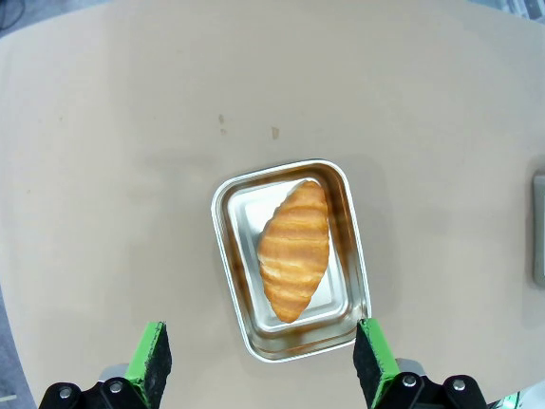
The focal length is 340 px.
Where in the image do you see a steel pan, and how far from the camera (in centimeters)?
column 233, row 285, 34.2 centimeters

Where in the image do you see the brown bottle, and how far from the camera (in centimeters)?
I can't find the brown bottle in this picture.

